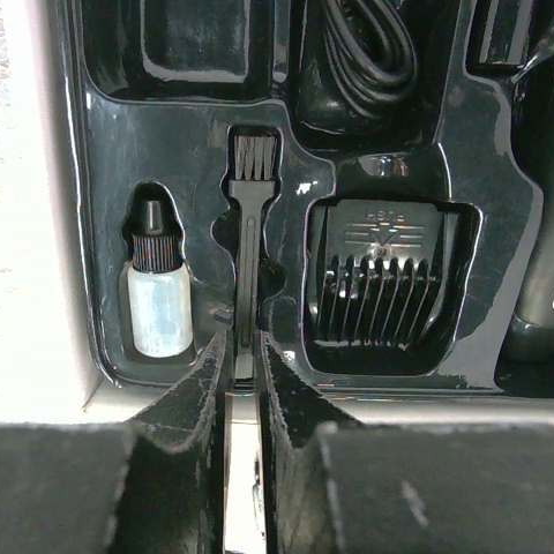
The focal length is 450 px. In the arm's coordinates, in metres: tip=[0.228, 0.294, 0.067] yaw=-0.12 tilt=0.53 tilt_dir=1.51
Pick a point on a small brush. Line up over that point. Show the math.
Small brush: at (254, 184)
Where the gripper would land: (244, 340)
Error right in the picture ≈ 0.003 m
Error up in the picture ≈ 0.051 m
Picture right, in the arm's axes = (cos(yaw), sin(yaw)) = (cos(-0.12), sin(-0.12)) = (0.993, -0.120)
Picture up, in the arm's axes = (-sin(yaw), cos(yaw)) = (0.120, 0.993)
Move = error right · picture right + error up · picture up = 0.003 · (0.993, -0.120) + 0.051 · (0.120, 0.993) = (0.009, 0.050) m
Goal = tip + move = (0.228, 0.294) + (0.009, 0.050) = (0.237, 0.344) m
Length of the move = √(0.009² + 0.050²) = 0.051 m
Lined up before moving (within 0.02 m)? 0.051 ≥ 0.02, so no
